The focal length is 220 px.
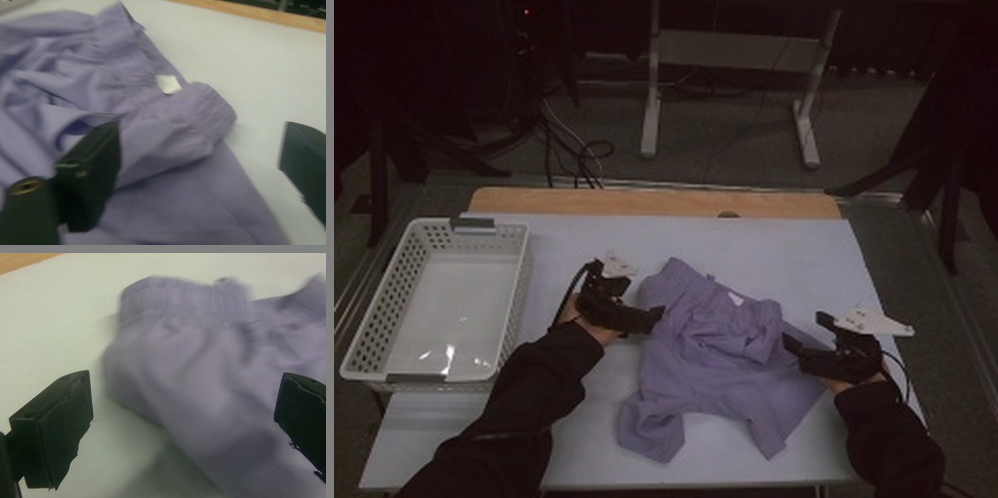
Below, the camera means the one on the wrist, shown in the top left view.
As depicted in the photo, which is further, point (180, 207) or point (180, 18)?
point (180, 18)

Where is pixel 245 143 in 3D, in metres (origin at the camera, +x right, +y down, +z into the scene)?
(0.070, 0.018, 0.182)

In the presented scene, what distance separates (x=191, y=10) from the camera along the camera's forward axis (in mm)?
366

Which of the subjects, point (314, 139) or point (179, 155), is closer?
point (314, 139)

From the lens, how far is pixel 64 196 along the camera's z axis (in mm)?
65

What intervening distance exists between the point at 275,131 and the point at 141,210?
0.427 feet

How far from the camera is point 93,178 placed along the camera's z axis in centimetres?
6.7

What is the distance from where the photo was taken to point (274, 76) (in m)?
0.238

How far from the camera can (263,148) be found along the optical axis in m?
0.178

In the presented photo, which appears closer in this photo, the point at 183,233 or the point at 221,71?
the point at 183,233

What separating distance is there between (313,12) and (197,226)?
2.028 metres

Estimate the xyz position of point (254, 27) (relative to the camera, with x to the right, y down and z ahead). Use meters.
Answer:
(0.135, -0.139, 0.315)

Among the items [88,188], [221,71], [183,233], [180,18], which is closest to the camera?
[88,188]

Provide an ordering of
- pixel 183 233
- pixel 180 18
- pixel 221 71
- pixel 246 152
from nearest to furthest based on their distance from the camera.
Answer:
pixel 183 233 → pixel 246 152 → pixel 221 71 → pixel 180 18

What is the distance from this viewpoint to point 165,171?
0.528 ft

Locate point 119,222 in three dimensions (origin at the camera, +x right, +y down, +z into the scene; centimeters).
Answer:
(-2.5, 5.9, 13.2)

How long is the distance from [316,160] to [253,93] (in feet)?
0.541

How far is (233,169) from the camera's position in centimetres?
16.5

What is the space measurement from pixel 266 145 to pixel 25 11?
1.486ft

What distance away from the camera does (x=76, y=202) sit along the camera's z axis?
0.065 m

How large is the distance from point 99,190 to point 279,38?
0.313m

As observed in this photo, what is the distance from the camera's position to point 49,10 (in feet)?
1.324

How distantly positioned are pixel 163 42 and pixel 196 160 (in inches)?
7.71
